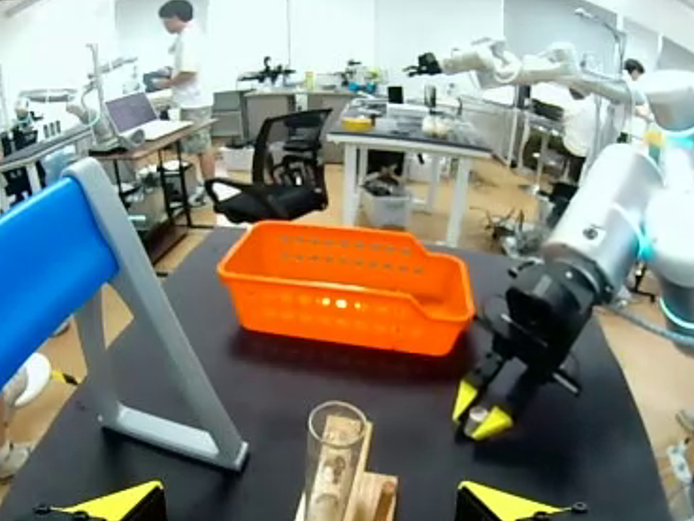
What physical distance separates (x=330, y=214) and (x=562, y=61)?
1941 millimetres

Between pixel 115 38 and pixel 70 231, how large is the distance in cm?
667.7

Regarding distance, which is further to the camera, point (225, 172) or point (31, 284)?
point (225, 172)

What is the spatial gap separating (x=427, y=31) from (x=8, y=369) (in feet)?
16.951

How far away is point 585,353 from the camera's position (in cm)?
48.5

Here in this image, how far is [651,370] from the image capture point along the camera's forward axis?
1561mm

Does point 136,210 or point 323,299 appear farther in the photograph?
point 136,210

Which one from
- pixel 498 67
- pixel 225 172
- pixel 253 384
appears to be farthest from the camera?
pixel 225 172

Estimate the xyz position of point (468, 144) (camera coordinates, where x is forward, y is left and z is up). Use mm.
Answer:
(1635, -524, 515)

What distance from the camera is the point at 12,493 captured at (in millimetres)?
241

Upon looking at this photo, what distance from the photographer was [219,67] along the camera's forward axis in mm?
4750

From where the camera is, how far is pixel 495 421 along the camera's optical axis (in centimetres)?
33.3

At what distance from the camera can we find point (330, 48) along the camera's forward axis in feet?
14.775

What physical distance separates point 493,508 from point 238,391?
0.368m

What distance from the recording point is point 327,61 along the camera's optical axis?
458.0 centimetres

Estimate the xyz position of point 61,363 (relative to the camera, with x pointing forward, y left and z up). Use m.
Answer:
(1.415, 1.272, -0.403)

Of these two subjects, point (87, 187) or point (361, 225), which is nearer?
point (87, 187)

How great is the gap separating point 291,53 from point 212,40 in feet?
3.658

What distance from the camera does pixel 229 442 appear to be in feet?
0.989

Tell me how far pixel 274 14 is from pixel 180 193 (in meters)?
3.235

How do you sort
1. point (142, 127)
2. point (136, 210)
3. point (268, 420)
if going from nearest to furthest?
point (268, 420) → point (142, 127) → point (136, 210)

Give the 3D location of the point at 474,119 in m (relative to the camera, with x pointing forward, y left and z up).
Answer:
(4.575, -1.566, 1.778)

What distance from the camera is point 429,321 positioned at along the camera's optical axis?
42.8 cm
